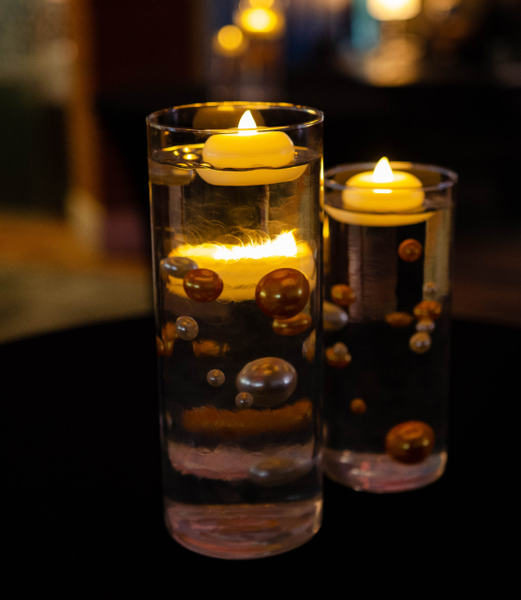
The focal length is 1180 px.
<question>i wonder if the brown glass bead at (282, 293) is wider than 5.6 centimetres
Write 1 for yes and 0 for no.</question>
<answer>0</answer>
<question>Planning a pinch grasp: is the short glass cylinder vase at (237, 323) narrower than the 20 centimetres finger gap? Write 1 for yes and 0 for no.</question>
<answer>1</answer>
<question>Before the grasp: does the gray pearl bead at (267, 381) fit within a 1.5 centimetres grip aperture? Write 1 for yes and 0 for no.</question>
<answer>0</answer>
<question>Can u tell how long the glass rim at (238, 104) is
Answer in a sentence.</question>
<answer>My estimate is 9.4 centimetres.</answer>
